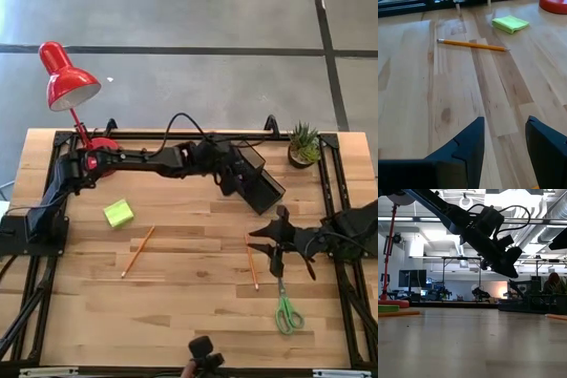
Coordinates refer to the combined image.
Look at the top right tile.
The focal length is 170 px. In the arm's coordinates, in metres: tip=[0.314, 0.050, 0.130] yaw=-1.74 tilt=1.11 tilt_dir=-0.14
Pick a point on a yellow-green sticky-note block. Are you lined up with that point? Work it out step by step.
Yellow-green sticky-note block: pixel (511, 23)
Spot straight below the gripper: (507, 188)
Offset right in the image ≈ 0.036 m
Offset up in the image ≈ 0.395 m
Image right, in the arm's axes = (cos(yaw), sin(yaw)) = (cos(-1.74), sin(-1.74)) = (-0.168, -0.986)
Image up, in the arm's axes = (-sin(yaw), cos(yaw)) = (0.986, -0.168)
Move = offset right · image right + offset up · image up = 0.036 · (-0.168, -0.986) + 0.395 · (0.986, -0.168) = (0.383, -0.102) m
New position = tip + move = (0.314, 0.050) + (0.383, -0.102) = (0.697, -0.052) m
Length of the move = √(0.383² + (-0.102)²) = 0.396 m
Lined up (within 0.02 m)? 0.396 ≥ 0.02, so no
